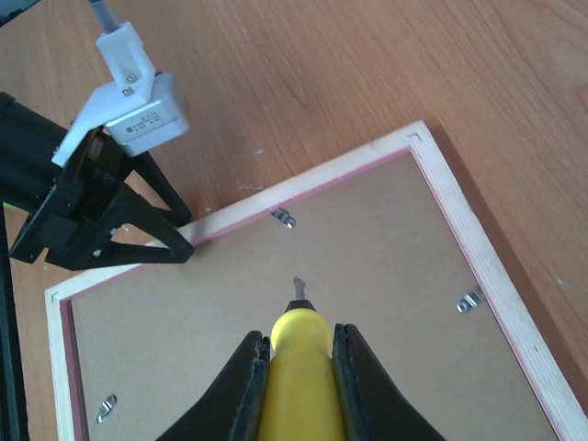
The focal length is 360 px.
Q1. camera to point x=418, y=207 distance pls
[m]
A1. 0.251

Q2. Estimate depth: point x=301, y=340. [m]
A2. 0.083

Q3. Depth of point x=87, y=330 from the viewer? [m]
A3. 0.301

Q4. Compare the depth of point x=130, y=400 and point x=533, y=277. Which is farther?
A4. point x=130, y=400

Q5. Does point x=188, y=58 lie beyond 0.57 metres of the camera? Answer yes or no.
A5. no

